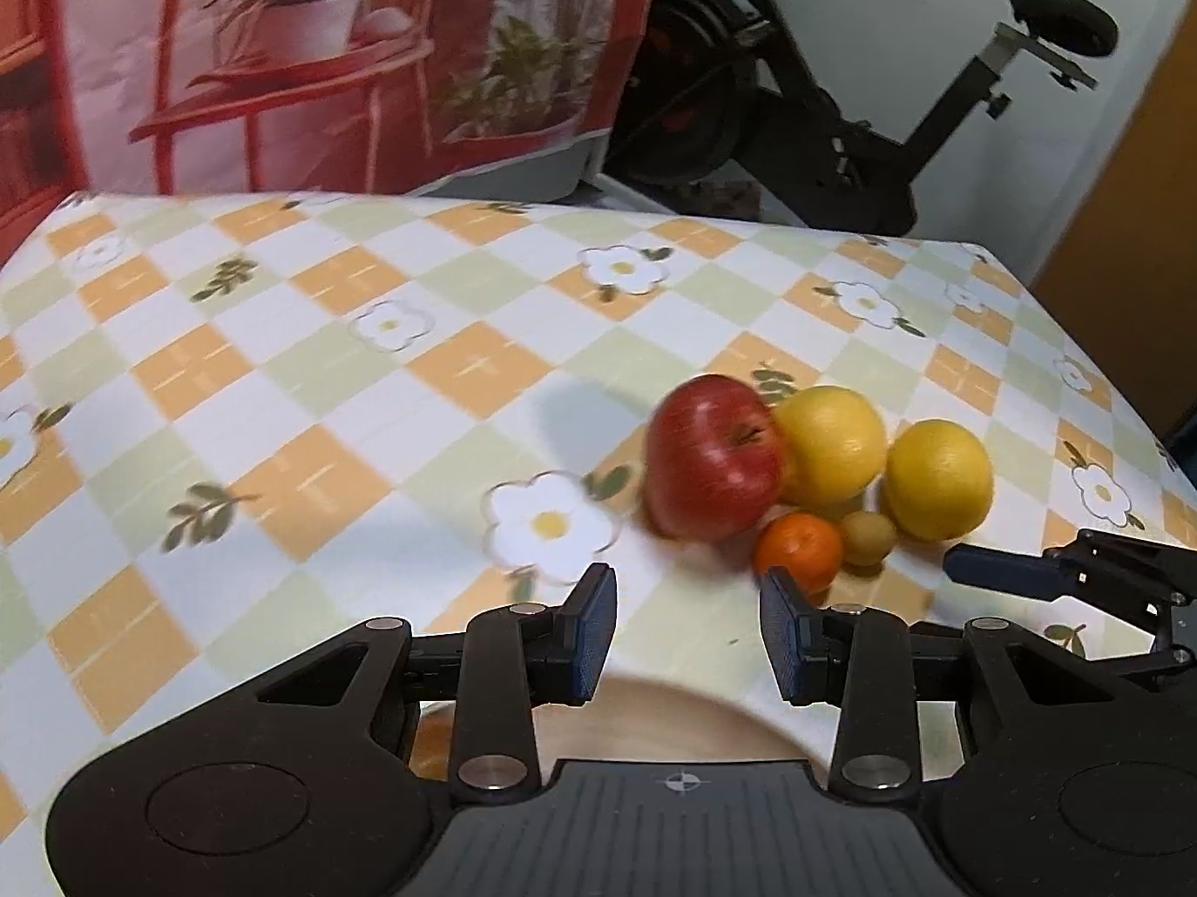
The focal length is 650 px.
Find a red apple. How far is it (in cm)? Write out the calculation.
Pixel: (713, 448)
Edges: (710, 541), (717, 375)
Size in the image = √((717 − 710)² + (541 − 375)²) = 166 px
Real size ≈ 6.5 cm
Distance from the camera = focal length × real size ÷ size in the image = 650 × 6.5 ÷ 166 = 25.5 cm
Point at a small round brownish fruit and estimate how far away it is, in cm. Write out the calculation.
Pixel: (869, 536)
Edges: (868, 511), (868, 567)
Size in the image = 567 − 511 = 56 px
Real size ≈ 2.5 cm
Distance from the camera = focal length × real size ÷ size in the image = 650 × 2.5 ÷ 56 = 29.0 cm
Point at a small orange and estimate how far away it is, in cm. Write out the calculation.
Pixel: (801, 543)
Edges: (759, 535), (840, 566)
Size in the image = √((840 − 759)² + (566 − 535)²) = 87 px
Real size ≈ 3.6 cm
Distance from the camera = focal length × real size ÷ size in the image = 650 × 3.6 ÷ 87 = 26.9 cm
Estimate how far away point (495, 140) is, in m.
1.00
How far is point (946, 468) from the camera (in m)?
0.28
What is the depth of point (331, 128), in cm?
70.2
